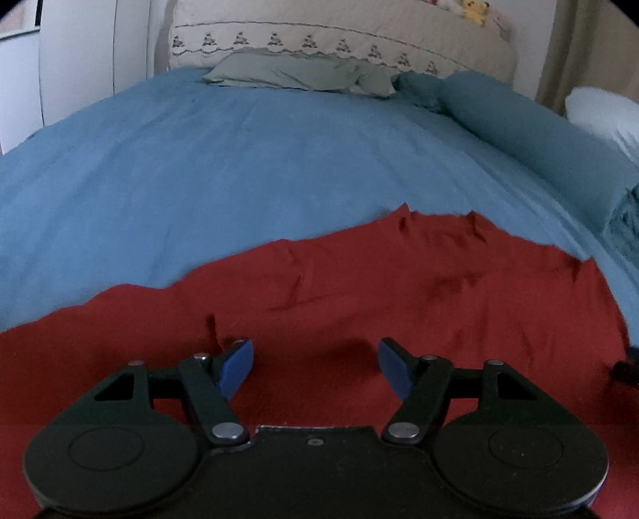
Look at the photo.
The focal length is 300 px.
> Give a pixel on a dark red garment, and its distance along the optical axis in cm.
(399, 287), 19 centimetres
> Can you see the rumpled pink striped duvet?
no
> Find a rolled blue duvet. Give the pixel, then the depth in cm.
(539, 135), 51 centimetres
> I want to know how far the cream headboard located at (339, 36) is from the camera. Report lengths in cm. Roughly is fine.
About 102 centimetres.
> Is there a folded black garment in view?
no
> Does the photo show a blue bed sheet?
yes
